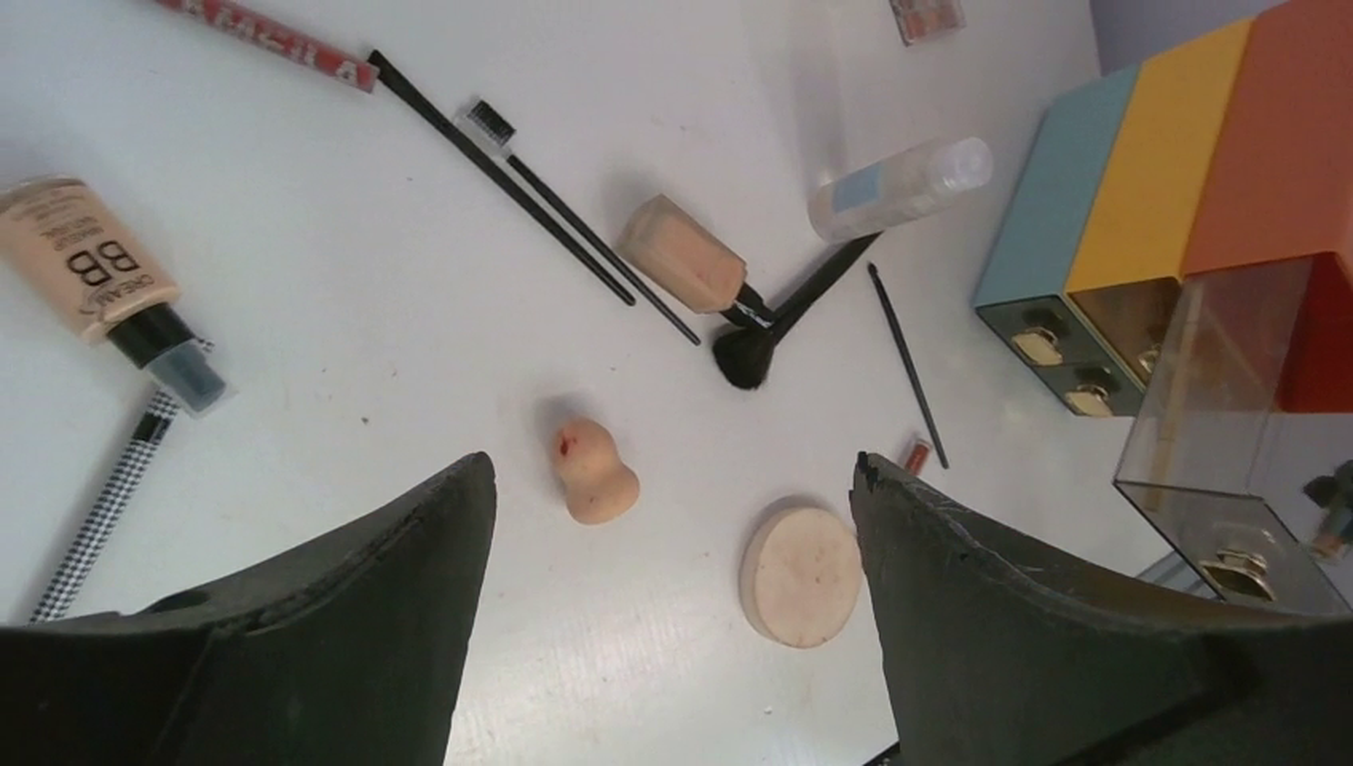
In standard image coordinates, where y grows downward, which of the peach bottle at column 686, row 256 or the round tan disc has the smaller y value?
The peach bottle
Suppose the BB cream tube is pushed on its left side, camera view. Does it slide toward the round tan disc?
Yes
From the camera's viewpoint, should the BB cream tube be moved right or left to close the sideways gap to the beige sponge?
Right
